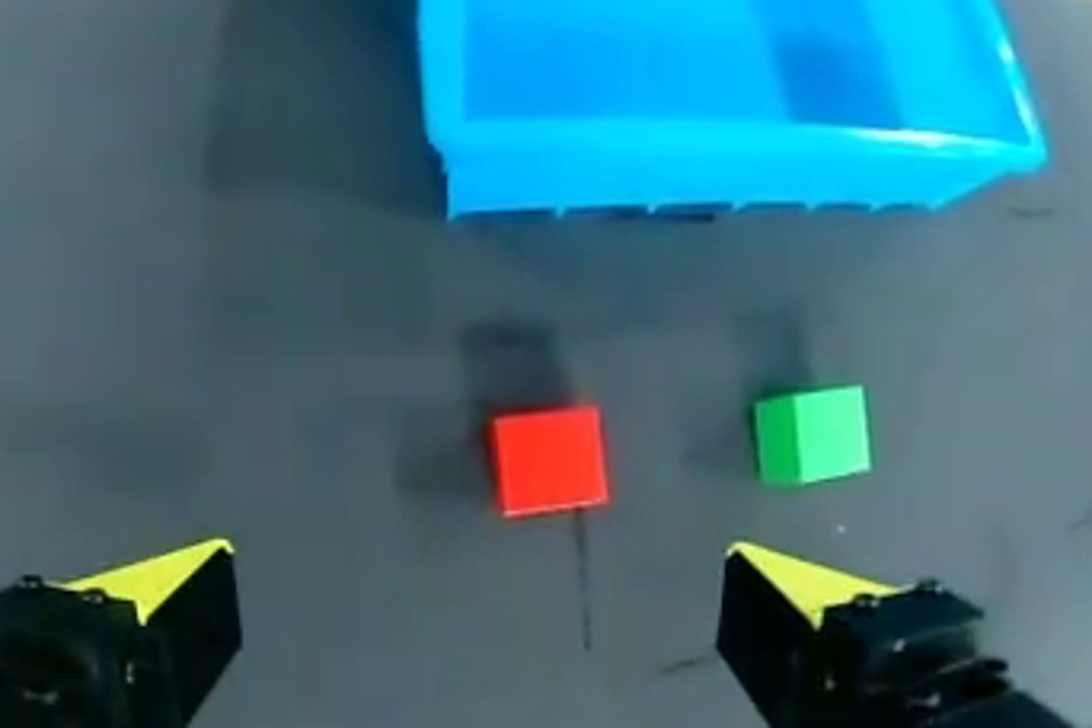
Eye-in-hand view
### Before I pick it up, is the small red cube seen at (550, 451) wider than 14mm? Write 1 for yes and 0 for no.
1

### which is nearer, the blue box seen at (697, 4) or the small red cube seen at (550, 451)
The small red cube is in front.

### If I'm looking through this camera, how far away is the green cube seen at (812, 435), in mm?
194mm.

